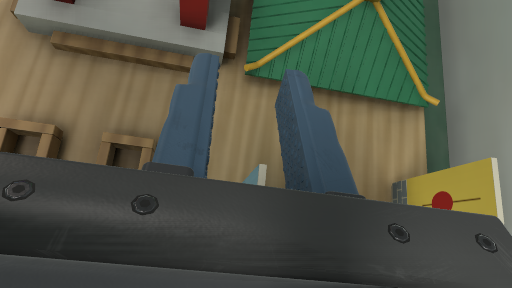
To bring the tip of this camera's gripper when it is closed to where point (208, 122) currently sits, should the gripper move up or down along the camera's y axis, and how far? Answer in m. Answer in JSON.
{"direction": "down", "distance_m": 0.022}

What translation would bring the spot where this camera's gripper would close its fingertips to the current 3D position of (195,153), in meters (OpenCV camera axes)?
(-0.013, 0.031, -0.059)

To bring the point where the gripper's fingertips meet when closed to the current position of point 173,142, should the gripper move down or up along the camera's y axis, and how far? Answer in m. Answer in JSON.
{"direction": "down", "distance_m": 0.028}

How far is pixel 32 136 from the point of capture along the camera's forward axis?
0.266 metres

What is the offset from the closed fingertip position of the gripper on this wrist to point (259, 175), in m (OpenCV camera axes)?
(0.005, 0.046, 0.027)

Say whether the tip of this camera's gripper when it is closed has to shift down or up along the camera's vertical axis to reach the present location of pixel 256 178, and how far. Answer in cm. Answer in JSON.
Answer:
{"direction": "down", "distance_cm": 4.8}

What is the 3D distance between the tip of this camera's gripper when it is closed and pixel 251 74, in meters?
0.158

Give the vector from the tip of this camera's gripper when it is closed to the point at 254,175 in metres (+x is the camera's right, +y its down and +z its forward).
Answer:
(0.002, 0.047, 0.040)

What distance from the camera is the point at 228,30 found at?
314 mm

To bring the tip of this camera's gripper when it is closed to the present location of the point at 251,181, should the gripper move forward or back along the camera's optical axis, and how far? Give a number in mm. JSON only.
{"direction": "forward", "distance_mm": 49}

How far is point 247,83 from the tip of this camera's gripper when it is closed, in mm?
170

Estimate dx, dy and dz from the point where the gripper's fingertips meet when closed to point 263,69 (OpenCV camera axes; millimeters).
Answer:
(10, -40, 153)

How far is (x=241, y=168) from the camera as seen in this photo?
11.59 inches

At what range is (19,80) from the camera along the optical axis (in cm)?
27.7

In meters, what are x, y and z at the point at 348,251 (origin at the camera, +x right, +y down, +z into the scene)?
(0.017, 0.020, 0.061)

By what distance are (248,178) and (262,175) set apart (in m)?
0.037

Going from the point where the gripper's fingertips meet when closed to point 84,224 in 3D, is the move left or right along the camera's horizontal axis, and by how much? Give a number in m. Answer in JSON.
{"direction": "left", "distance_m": 0.025}

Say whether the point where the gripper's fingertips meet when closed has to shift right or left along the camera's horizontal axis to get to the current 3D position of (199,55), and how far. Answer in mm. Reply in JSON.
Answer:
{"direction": "left", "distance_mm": 20}
